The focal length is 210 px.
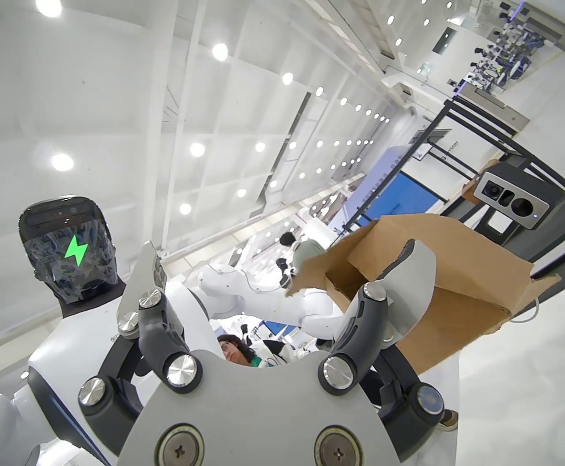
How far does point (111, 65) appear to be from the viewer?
2419 millimetres

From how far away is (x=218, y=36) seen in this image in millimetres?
2818

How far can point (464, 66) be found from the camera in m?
3.717

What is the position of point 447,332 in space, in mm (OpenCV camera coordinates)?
(98, 56, 110)

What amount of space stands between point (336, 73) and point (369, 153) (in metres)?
2.799

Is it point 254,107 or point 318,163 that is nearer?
point 254,107

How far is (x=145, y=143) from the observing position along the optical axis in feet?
10.731

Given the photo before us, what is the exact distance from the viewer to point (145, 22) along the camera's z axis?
2.299 metres

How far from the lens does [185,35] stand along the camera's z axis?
2601mm

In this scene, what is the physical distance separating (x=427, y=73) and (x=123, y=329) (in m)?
6.570

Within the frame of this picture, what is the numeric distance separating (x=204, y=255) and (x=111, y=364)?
542.6 cm

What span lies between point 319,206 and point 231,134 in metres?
3.581

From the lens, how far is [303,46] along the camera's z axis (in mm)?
3641

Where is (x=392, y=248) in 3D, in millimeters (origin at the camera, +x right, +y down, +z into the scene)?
(75, 11, 128)

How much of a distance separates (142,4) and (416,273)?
3.625 meters

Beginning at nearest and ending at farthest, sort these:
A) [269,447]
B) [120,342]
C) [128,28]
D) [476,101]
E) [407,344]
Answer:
[269,447] < [120,342] < [407,344] < [128,28] < [476,101]

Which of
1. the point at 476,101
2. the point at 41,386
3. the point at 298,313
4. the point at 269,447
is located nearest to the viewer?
the point at 269,447

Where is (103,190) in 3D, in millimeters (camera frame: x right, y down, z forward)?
(-2697, -650, 3418)

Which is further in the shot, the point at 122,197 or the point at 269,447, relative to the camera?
the point at 122,197

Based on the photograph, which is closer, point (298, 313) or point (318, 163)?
point (298, 313)

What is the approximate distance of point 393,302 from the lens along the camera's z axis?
0.079 m

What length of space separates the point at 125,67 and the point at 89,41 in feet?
1.385

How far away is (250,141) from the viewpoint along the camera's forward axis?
4.365 metres
